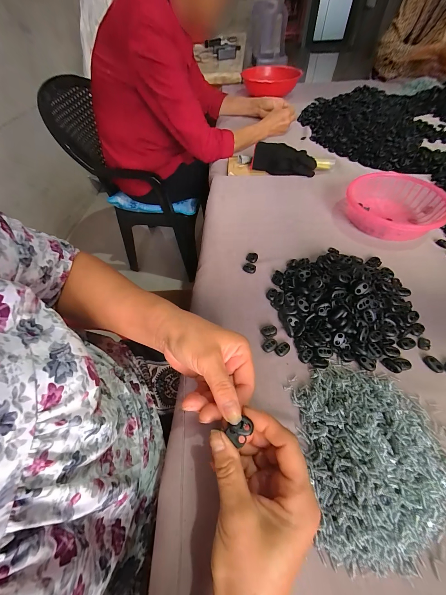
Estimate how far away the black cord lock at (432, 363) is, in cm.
29.1
